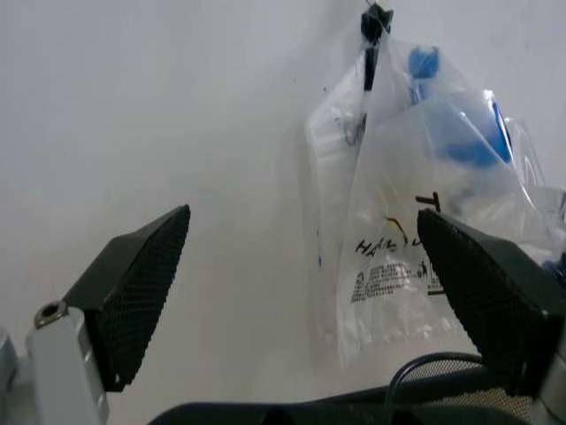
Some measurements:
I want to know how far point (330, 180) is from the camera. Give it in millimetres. 472 millimetres
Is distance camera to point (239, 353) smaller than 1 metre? yes
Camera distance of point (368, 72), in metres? 0.481 metres
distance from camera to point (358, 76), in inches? 18.8 inches
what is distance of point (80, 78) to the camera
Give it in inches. 17.7 inches
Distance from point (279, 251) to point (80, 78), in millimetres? 396 millimetres
